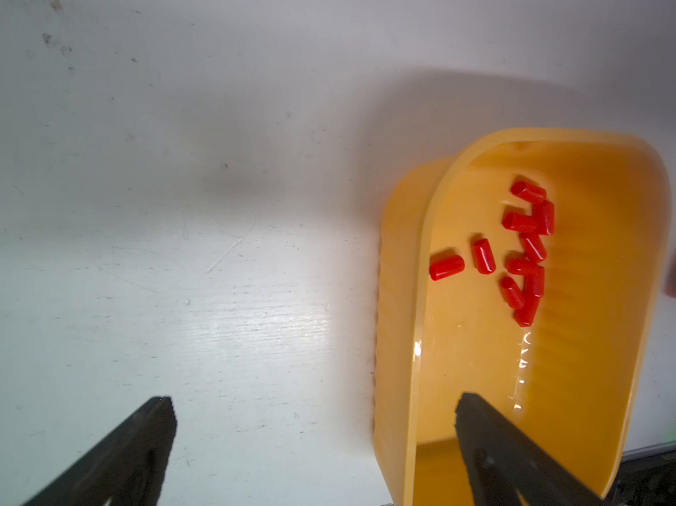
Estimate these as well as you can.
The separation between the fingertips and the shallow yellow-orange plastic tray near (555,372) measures 230 mm.
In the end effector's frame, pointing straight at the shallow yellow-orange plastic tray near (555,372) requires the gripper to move down.
